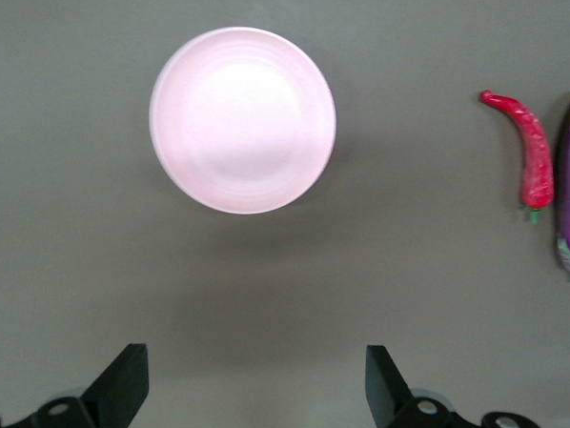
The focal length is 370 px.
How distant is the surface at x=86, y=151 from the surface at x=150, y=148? 7.4 centimetres.
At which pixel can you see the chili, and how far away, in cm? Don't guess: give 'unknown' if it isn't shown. x=528, y=152, 43.3 centimetres
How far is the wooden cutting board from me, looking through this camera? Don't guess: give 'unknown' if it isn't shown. unknown
